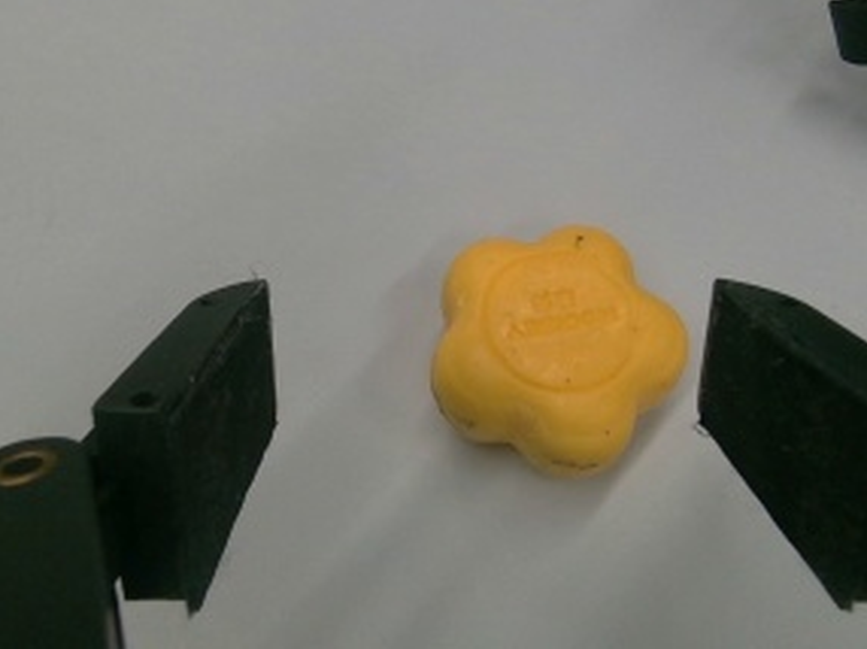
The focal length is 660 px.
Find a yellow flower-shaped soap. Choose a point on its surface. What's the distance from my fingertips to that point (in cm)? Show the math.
Where the fingertips would meet: pixel (474, 329), depth ≈ 11.4 cm
Yellow flower-shaped soap: pixel (559, 359), depth ≈ 15.4 cm
Ahead = object depth − fingertip depth = 15.4 − 11.4 = 4.0 cm
Right of the fingertips ≈ 2.3 cm
Down from the fingertips ≈ 1.0 cm
Distance = √(ahead² + right² + down²) = √(4.0² + 2.3² + 1.0²) = 4.7 cm
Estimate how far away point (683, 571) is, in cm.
16.2
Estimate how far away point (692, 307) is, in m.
0.197
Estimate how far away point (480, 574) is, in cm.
16.3
